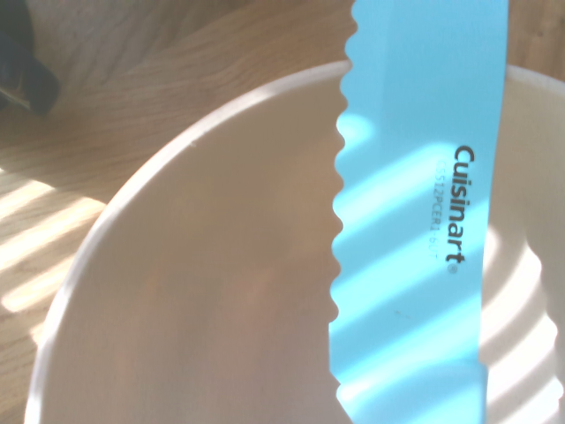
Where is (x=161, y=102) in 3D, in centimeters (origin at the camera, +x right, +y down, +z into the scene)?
(-5.8, -4.9, 25.3)

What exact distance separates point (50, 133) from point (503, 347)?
0.222m

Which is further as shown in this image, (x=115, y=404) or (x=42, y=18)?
(x=42, y=18)

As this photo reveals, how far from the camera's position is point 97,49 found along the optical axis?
0.842ft

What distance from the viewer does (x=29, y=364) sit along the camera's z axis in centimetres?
23.6

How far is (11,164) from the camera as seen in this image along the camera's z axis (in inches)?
9.78

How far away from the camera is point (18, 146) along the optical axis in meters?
0.250

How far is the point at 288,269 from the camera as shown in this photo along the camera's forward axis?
0.742ft

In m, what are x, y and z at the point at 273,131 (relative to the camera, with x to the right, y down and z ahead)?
(-0.003, -0.023, 0.163)

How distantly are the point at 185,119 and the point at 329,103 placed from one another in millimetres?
111

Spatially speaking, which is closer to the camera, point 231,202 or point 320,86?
point 320,86

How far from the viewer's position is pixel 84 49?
0.842 feet

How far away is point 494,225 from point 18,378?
0.215m

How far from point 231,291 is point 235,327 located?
0.015 m

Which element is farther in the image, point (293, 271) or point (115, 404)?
point (293, 271)

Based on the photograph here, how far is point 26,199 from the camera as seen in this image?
24.6 cm

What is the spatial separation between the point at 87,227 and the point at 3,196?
0.041 metres

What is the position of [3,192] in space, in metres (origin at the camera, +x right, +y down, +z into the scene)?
(-0.128, -0.007, 0.247)

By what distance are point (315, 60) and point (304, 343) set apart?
0.131m

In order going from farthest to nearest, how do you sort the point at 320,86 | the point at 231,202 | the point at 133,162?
the point at 133,162 > the point at 231,202 > the point at 320,86

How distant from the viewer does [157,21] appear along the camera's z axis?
259mm

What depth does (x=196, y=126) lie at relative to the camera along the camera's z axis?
14.7 cm

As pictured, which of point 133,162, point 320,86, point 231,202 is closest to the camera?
point 320,86
